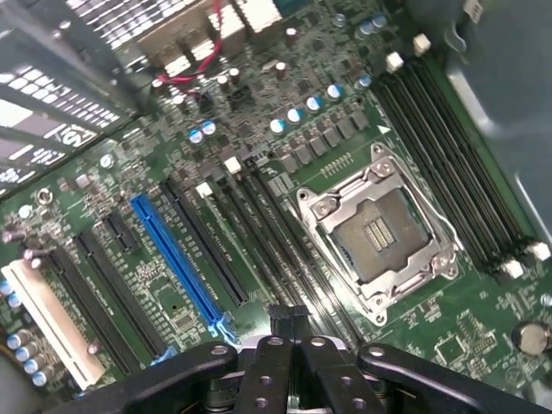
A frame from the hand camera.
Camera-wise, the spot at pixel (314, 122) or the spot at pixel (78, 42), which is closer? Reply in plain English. I'd say the spot at pixel (78, 42).
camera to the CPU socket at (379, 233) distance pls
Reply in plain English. It's 217 millimeters away.
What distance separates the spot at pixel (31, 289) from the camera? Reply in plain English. The camera is 196 millimeters from the spot at pixel (31, 289).
